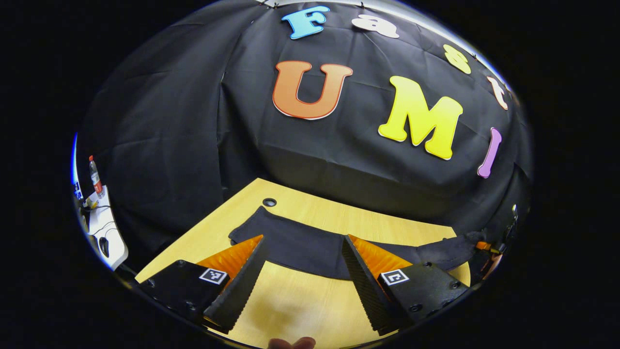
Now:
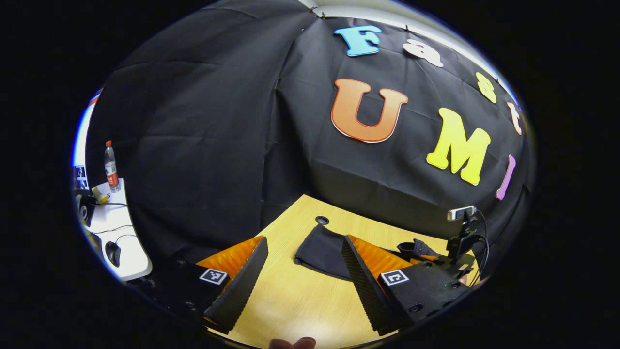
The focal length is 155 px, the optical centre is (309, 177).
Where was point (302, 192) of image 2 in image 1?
[256, 176]
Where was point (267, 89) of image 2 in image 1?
[214, 84]
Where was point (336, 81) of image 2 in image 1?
[277, 65]
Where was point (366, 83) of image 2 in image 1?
[307, 62]
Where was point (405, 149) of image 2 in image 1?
[352, 122]
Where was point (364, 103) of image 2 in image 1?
[304, 81]
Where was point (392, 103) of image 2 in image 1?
[334, 76]
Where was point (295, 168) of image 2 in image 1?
[247, 154]
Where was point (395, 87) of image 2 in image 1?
[339, 62]
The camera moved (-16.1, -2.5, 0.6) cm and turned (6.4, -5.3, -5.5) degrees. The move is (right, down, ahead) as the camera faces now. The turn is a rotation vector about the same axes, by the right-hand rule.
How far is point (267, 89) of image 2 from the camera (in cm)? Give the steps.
In image 1: (214, 84)
Lens distortion: too large to triangulate
Depth ~ 56.7 cm
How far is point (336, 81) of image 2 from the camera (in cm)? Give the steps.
In image 1: (277, 65)
Lens distortion: too large to triangulate
Depth ~ 56.3 cm
